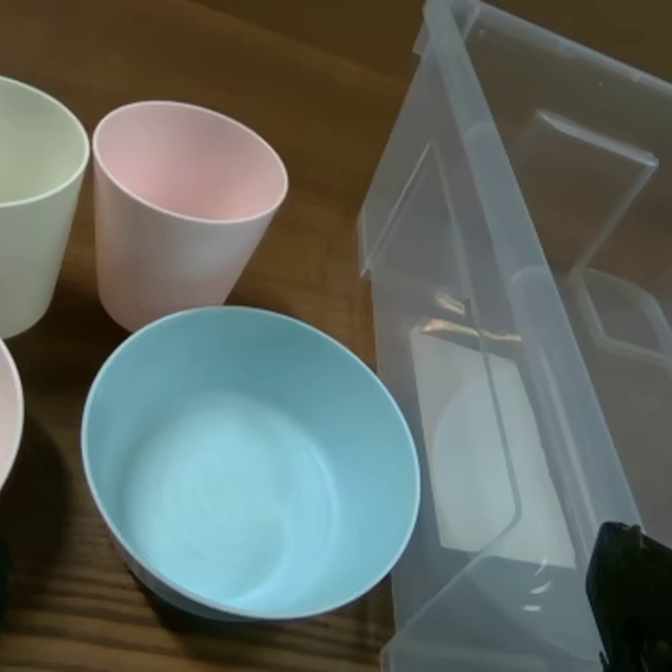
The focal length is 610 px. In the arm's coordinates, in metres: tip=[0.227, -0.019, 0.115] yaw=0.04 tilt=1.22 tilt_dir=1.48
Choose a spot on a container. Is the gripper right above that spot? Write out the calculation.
Container: at (618, 243)
Going straight down, the gripper lands: below the picture
Error right in the picture ≈ 0.271 m
Error up in the picture ≈ 0.298 m
Picture right, in the arm's axes = (cos(yaw), sin(yaw)) = (cos(0.04), sin(0.04)) = (0.999, 0.040)
Picture up, in the arm's axes = (-sin(yaw), cos(yaw)) = (-0.040, 0.999)
Move = error right × picture right + error up × picture up = 0.271 × (0.999, 0.040) + 0.298 × (-0.040, 0.999) = (0.259, 0.309) m
New position = tip + move = (0.227, -0.019) + (0.259, 0.309) = (0.486, 0.290) m
Distance to move = √(0.259² + 0.309²) = 0.403 m
Lined up (within 0.02 m)? 0.403 ≥ 0.02, so no
